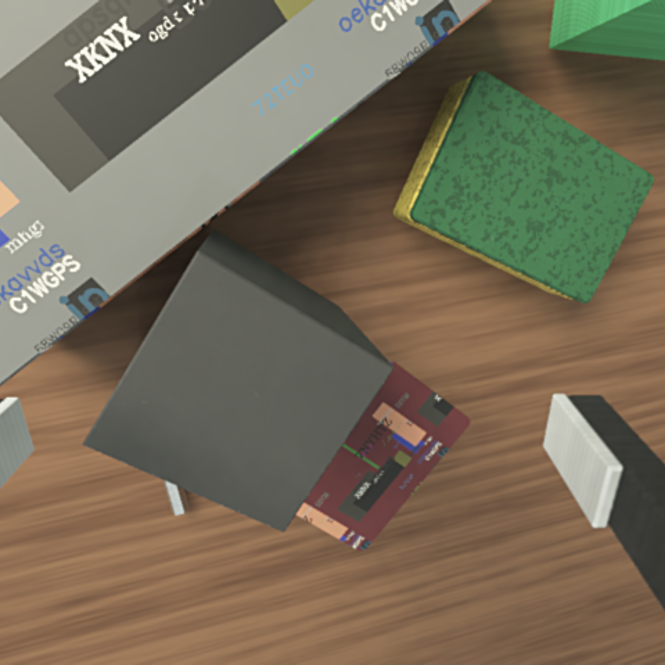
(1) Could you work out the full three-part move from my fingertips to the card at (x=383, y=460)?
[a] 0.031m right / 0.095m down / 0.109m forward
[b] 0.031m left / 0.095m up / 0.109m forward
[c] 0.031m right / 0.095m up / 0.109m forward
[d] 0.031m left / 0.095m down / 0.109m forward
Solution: [a] 0.031m right / 0.095m down / 0.109m forward
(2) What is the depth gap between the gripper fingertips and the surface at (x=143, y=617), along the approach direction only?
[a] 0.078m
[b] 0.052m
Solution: [a] 0.078m
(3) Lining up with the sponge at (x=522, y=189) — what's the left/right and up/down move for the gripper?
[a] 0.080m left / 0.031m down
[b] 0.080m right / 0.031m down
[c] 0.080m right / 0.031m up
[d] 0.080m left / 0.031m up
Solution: [c] 0.080m right / 0.031m up
